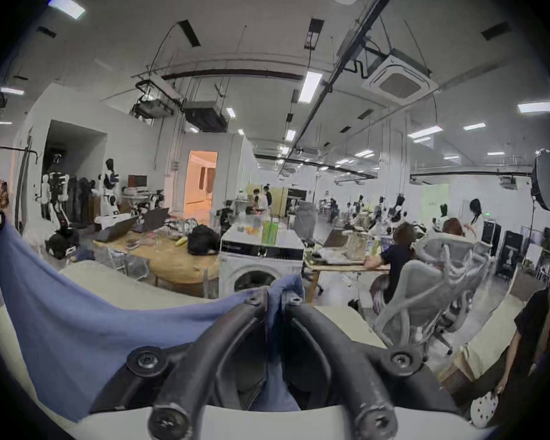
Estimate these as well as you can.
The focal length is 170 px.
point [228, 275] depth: 3.9ft
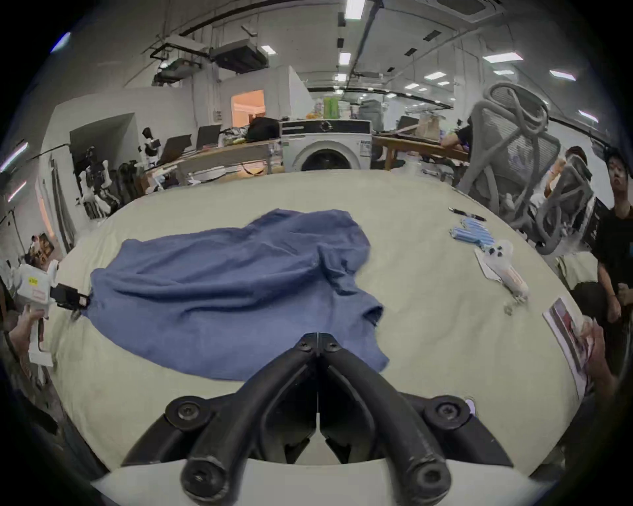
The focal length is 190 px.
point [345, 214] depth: 1.1ft
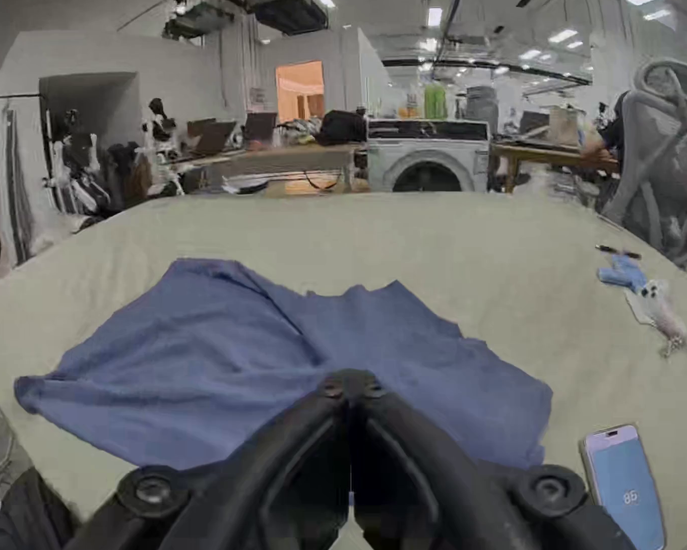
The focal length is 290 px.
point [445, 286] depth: 1.4ft
